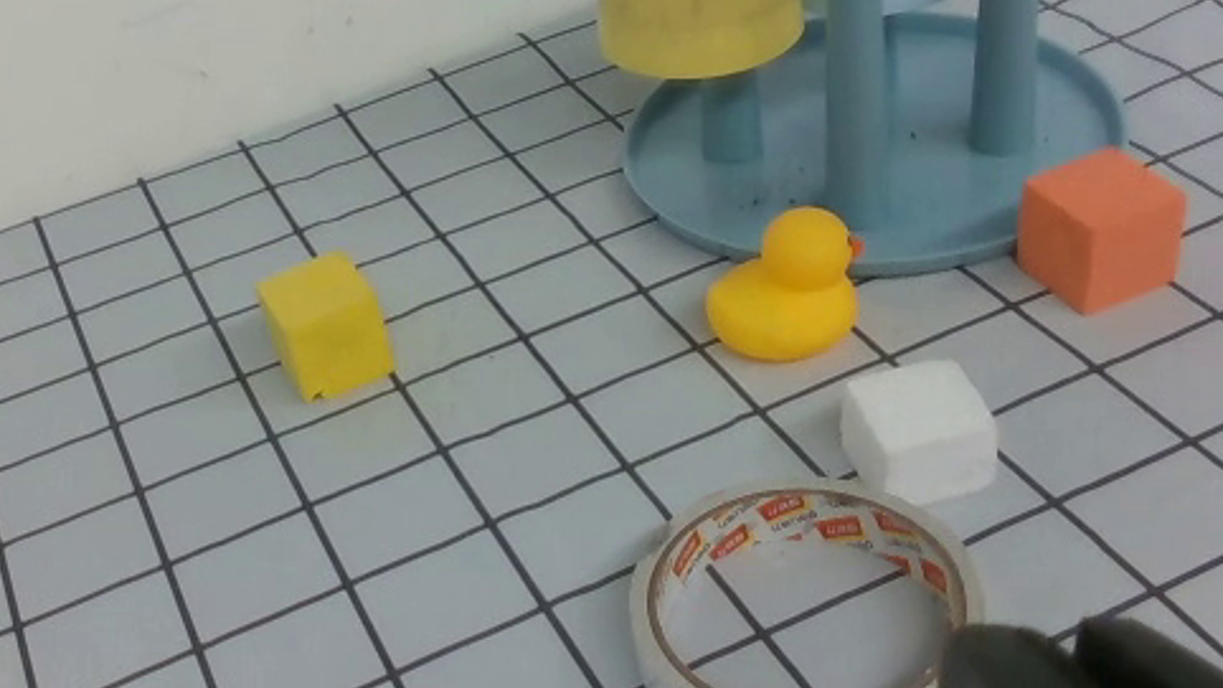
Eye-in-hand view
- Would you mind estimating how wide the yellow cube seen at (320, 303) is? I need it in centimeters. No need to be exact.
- about 4 cm
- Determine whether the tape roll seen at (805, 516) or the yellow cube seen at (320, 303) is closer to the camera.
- the tape roll
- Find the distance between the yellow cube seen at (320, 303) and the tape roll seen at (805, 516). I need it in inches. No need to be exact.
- about 7 in
